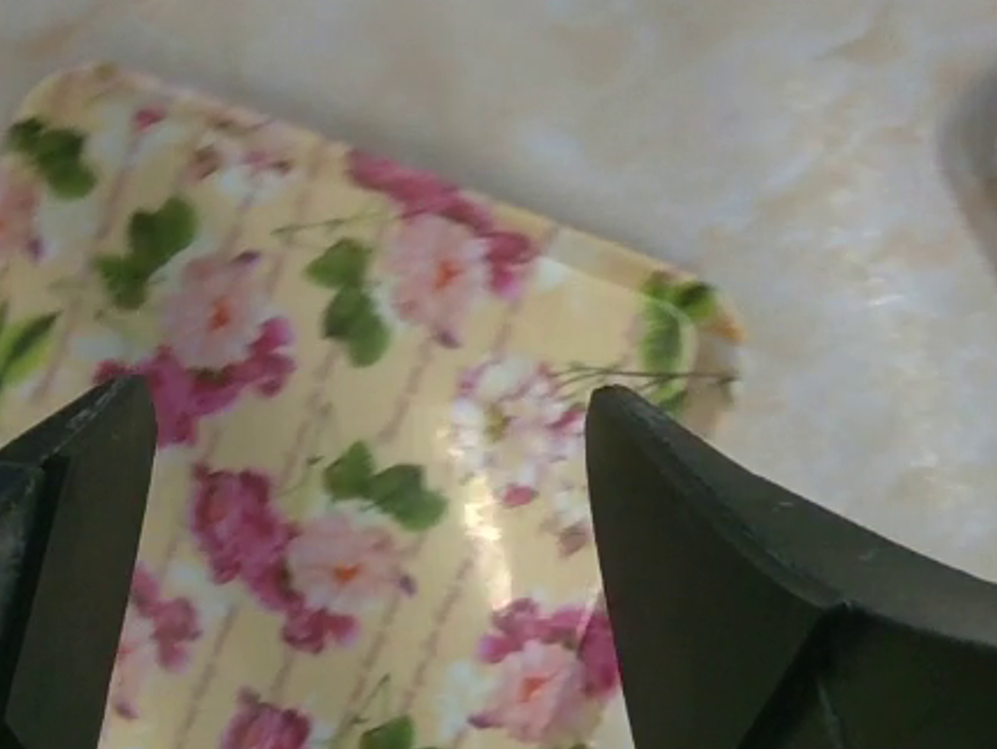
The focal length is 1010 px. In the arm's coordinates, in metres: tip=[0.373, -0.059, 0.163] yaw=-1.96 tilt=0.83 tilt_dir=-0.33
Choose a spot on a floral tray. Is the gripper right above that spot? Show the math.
Floral tray: pixel (368, 326)
Going straight down, the gripper lands at: (388, 329)
Error right in the image ≈ -0.006 m
Error up in the image ≈ 0.001 m
Image right, in the arm's axes = (cos(yaw), sin(yaw)) = (cos(-1.96), sin(-1.96)) = (-0.379, -0.925)
Image up, in the arm's axes = (-sin(yaw), cos(yaw)) = (0.925, -0.379)
Move = error right × image right + error up × image up = -0.006 × (-0.379, -0.925) + 0.001 × (0.925, -0.379) = (0.003, 0.005) m
Goal = tip + move = (0.373, -0.059) + (0.003, 0.005) = (0.376, -0.054) m
Length of the move = √(0.003² + 0.005²) = 0.006 m
Lined up (within 0.02 m)? 0.006 < 0.02, so yes
